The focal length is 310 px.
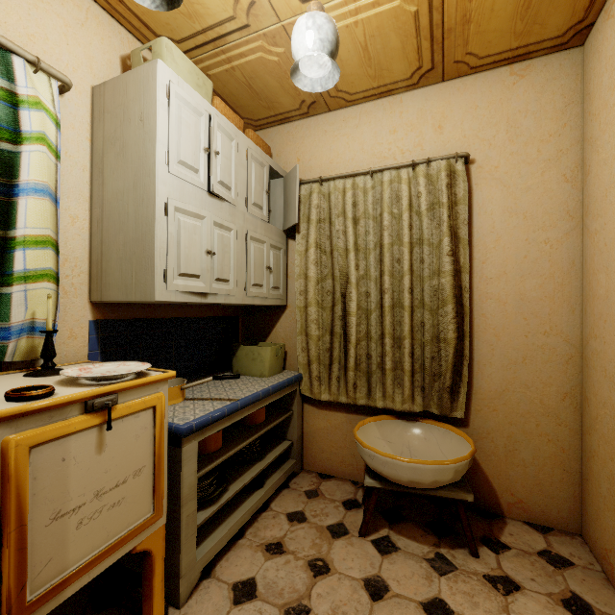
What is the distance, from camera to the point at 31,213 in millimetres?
1260

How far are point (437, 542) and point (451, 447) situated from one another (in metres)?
0.52

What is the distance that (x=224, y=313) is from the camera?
8.48 ft

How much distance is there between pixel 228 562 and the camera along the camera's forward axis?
1.60 meters

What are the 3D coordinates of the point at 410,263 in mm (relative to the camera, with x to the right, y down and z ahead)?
(712, -301, 2119)

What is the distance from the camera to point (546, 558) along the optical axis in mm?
1648

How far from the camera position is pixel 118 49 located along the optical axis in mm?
1731

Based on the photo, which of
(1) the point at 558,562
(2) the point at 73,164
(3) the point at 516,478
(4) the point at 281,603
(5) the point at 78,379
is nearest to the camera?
(5) the point at 78,379

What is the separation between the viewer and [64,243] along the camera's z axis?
1.49 metres

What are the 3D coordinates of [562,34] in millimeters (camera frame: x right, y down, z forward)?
(1472, -1578, 1774)

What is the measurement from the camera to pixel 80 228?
1.55 meters

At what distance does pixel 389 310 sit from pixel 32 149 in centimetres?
206

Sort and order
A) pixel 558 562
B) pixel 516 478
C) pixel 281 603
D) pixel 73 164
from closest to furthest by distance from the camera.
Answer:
pixel 281 603, pixel 73 164, pixel 558 562, pixel 516 478

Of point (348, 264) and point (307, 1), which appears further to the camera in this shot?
point (348, 264)

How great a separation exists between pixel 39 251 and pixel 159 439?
94 cm

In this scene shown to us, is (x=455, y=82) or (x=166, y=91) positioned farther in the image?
(x=455, y=82)

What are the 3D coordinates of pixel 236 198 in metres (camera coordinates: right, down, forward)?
(-0.45, -0.69, 1.95)

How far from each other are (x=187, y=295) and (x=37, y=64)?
112 centimetres

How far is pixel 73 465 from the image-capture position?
37.2 inches

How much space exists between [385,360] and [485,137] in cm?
164

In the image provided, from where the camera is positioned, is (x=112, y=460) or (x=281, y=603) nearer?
(x=112, y=460)

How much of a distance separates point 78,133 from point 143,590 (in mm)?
2101

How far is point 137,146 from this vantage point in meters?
1.46
